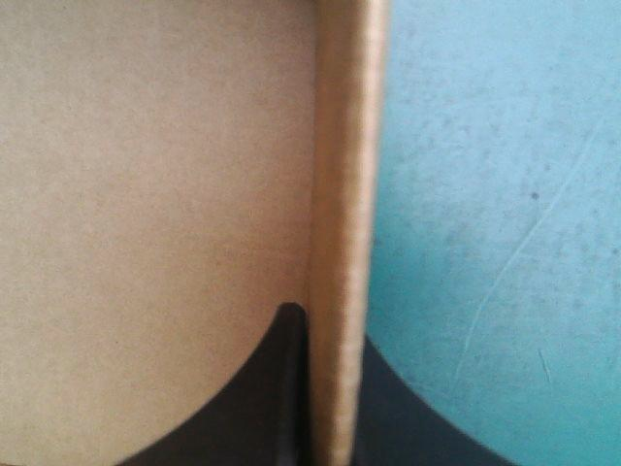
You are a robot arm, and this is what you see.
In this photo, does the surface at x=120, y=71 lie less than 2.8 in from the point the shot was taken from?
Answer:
no
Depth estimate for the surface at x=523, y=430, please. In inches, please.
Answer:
about 6.3 in
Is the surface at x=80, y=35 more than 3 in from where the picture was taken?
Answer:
yes
